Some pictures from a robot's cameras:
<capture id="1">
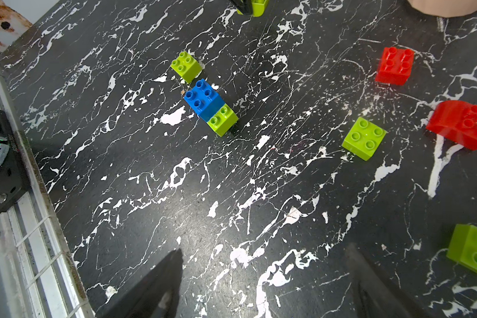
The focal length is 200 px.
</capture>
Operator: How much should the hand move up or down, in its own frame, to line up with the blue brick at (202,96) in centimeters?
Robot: 3.7 up
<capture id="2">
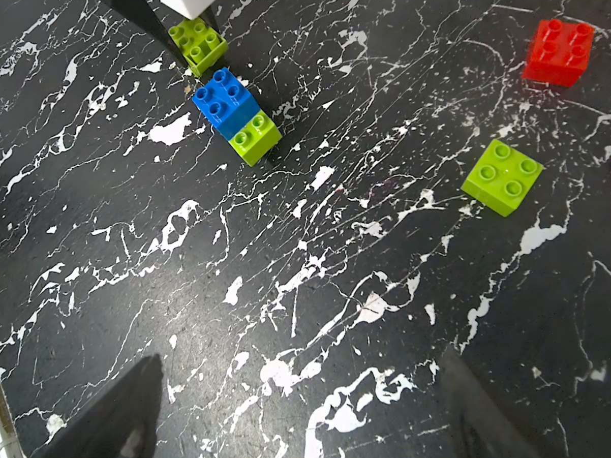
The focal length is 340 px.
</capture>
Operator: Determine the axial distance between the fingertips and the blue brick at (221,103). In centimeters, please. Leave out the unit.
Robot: 15.5
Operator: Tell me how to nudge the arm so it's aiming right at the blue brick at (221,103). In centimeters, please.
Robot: 5.5 to the left, 3.1 up
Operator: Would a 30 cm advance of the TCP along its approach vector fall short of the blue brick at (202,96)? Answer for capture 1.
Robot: no
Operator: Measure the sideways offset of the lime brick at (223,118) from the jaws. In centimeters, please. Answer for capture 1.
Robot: 5.1 to the left
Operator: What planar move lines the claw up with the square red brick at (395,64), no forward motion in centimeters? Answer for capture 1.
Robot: 14.7 to the right, 6.7 up
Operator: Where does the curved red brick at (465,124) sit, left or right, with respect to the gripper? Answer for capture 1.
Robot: right
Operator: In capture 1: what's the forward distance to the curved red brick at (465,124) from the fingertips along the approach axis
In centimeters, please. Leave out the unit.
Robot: 12.2
